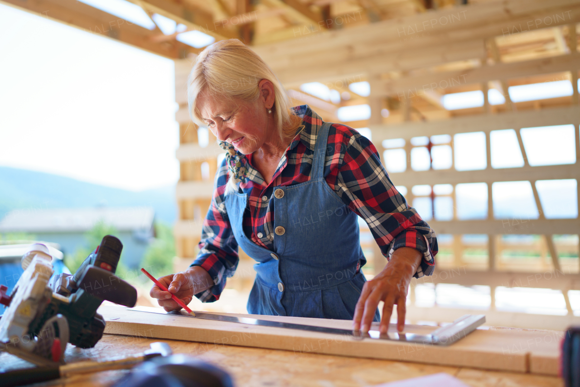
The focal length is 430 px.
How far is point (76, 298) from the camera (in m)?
0.952
